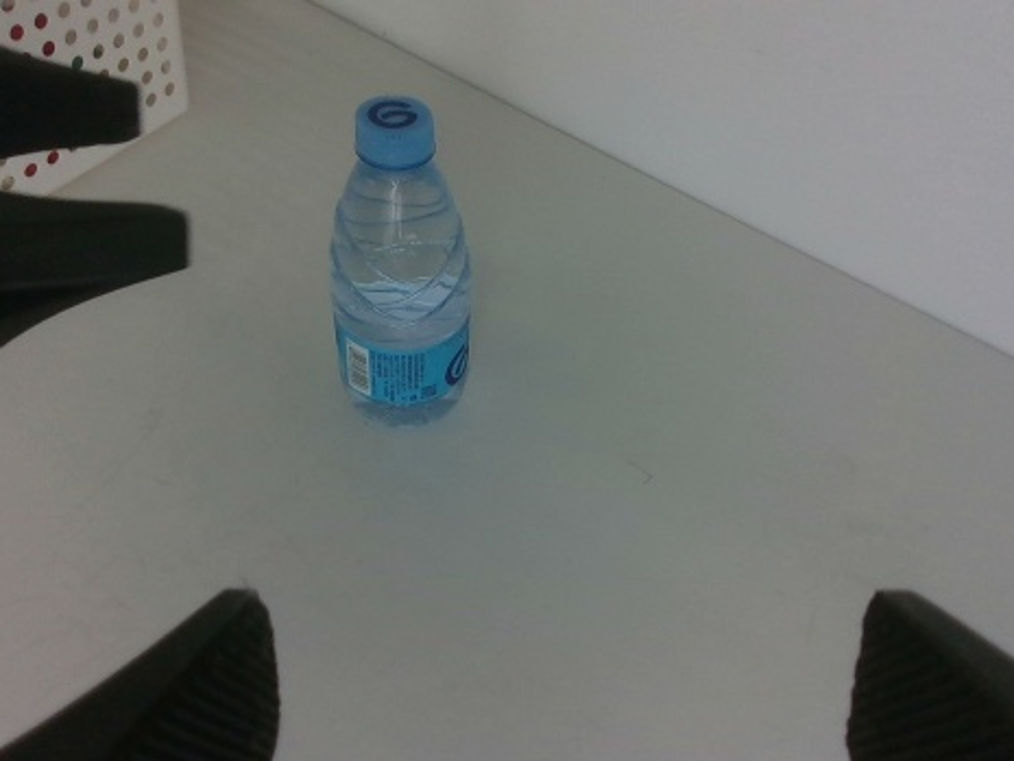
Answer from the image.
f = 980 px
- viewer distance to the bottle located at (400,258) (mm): 419
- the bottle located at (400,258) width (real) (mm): 60
